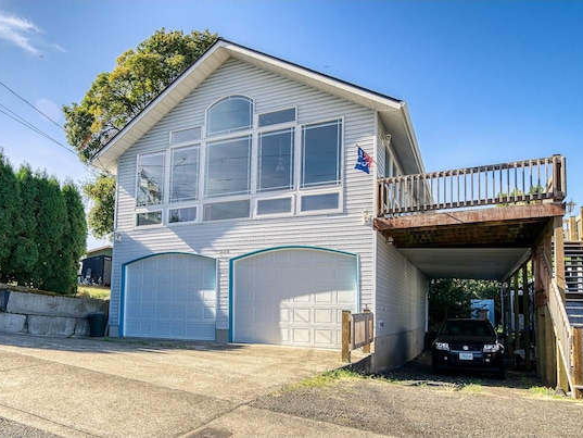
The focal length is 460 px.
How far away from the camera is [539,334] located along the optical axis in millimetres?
12038

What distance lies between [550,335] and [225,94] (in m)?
10.7

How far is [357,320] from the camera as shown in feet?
31.8

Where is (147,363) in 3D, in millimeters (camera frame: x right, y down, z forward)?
(-2612, 2609, 8301)

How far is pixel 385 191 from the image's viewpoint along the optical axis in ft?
38.8

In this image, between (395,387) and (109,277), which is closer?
(395,387)

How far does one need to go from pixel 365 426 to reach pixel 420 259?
12.5 meters

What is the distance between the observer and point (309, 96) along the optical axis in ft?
41.9

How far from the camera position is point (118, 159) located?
51.7ft

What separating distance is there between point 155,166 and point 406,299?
9.94 metres

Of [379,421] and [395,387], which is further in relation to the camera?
[395,387]

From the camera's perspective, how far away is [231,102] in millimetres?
13981

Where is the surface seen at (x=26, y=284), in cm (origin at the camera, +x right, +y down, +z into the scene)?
(-930, 228, 1604)

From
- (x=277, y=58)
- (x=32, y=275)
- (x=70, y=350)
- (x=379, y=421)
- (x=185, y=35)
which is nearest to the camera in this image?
(x=379, y=421)

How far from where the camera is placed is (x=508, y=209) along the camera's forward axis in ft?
33.5

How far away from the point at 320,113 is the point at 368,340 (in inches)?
239

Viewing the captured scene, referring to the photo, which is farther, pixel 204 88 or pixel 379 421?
pixel 204 88

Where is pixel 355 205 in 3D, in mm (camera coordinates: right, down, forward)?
(1636, -336, 11848)

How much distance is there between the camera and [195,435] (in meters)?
4.46

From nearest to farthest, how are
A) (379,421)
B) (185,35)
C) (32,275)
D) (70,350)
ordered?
(379,421) → (70,350) → (32,275) → (185,35)

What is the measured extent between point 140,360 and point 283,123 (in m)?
7.39

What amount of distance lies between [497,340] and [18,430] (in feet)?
36.4

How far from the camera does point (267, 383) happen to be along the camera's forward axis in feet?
23.0
